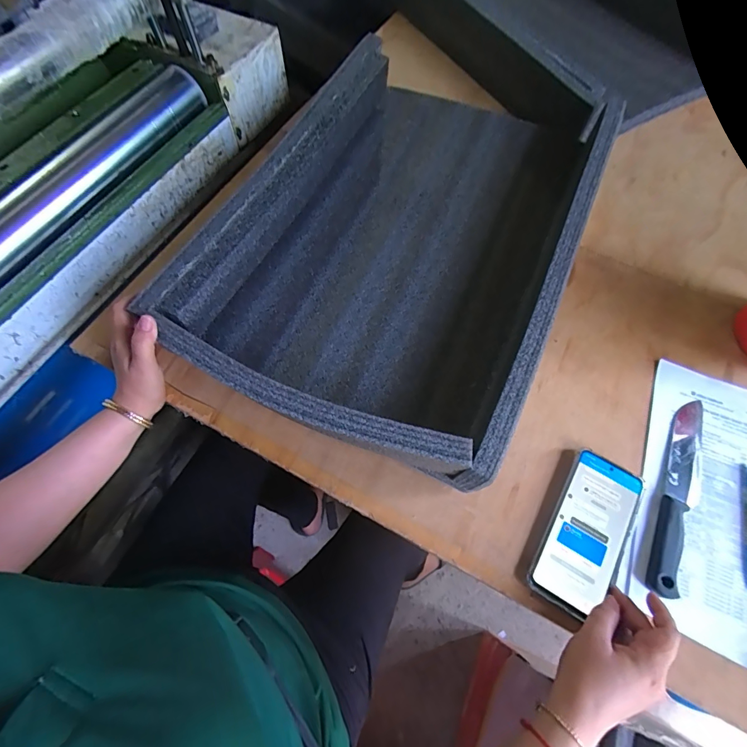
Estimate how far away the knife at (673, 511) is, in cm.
43.6
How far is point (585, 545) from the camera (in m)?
0.411
